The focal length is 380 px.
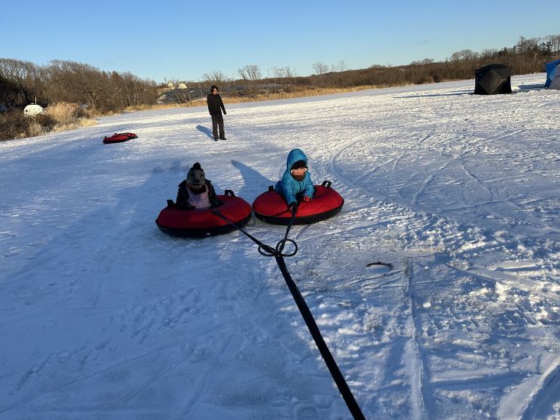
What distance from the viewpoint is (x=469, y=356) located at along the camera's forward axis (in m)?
2.40

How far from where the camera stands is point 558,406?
6.58 ft

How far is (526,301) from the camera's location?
2.86m

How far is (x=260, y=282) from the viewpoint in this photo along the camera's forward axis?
3.58 meters

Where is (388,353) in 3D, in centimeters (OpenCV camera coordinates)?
(73, 96, 250)

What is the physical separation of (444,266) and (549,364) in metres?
1.32

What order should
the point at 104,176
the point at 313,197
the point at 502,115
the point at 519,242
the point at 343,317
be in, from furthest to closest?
the point at 502,115
the point at 104,176
the point at 313,197
the point at 519,242
the point at 343,317

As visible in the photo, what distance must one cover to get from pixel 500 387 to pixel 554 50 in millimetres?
70663

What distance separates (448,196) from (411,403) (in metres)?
3.87

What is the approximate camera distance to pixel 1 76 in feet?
112

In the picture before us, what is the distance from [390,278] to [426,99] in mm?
20047

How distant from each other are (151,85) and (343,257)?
54.9 metres

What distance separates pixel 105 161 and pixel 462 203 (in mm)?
9865

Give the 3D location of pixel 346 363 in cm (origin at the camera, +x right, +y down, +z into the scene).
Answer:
(44, 100, 245)

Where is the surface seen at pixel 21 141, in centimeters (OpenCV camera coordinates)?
(-1254, -334, 1860)

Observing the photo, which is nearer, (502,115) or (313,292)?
(313,292)

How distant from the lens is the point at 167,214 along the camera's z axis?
15.6 feet

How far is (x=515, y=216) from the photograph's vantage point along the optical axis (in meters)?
4.41

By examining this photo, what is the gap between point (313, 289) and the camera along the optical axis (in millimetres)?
3360

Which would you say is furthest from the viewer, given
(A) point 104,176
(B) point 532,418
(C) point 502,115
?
(C) point 502,115

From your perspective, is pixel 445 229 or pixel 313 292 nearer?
pixel 313 292

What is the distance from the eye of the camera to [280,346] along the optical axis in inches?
106

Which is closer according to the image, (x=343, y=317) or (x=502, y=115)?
(x=343, y=317)
